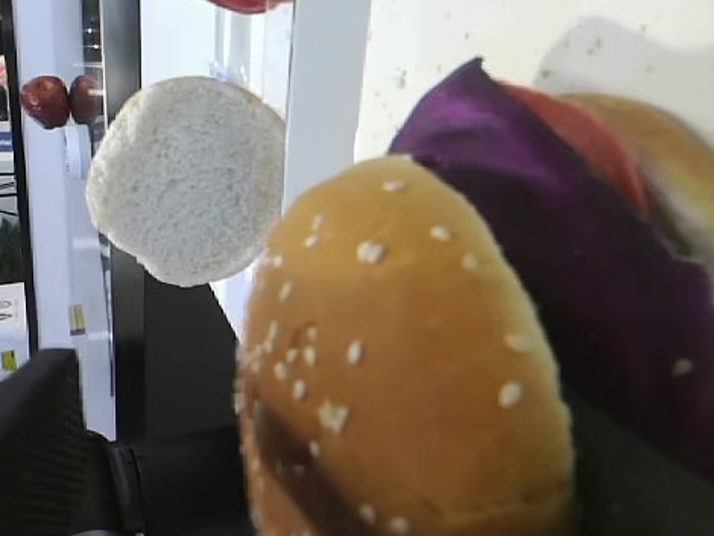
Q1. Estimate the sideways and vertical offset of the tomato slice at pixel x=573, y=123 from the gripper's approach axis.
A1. right 5.1 cm, up 3.9 cm

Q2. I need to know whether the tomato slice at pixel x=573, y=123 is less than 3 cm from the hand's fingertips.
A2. nope

